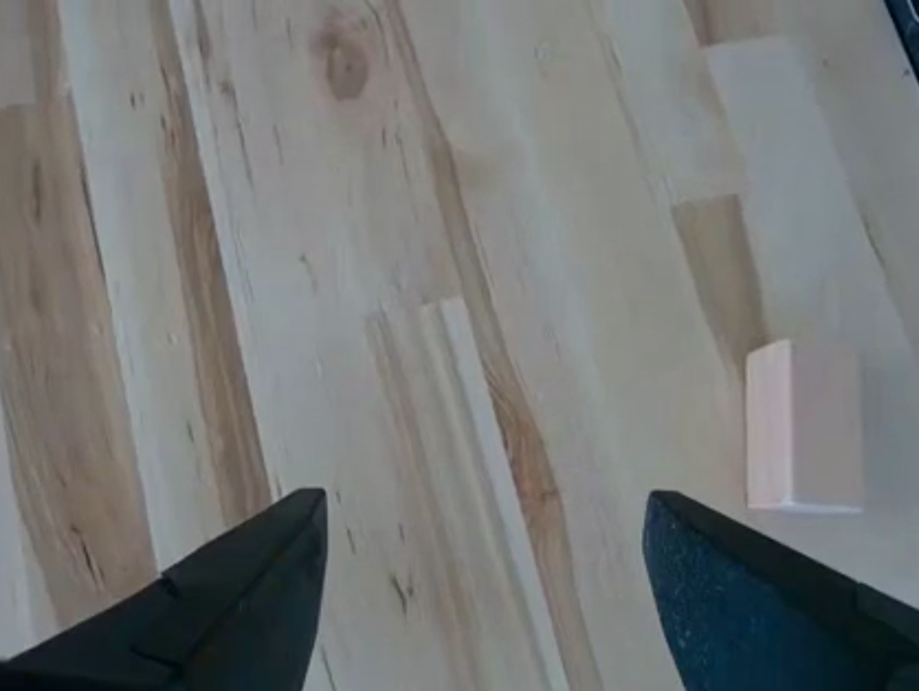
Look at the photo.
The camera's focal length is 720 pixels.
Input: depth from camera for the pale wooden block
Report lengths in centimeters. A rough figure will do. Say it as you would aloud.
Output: Twenty-five centimetres.
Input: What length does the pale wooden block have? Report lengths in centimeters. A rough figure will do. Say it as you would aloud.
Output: Six centimetres.
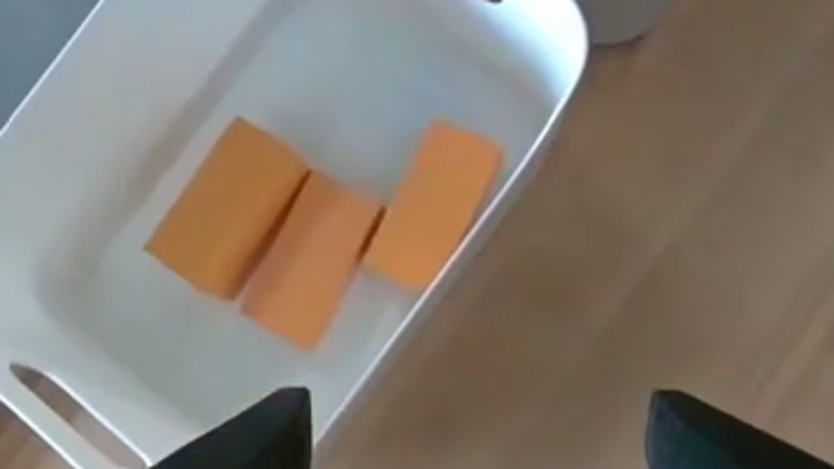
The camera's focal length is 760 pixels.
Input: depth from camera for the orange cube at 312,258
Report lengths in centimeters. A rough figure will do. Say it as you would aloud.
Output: Twenty-eight centimetres.
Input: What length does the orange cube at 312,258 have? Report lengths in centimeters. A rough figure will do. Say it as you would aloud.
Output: Six centimetres.
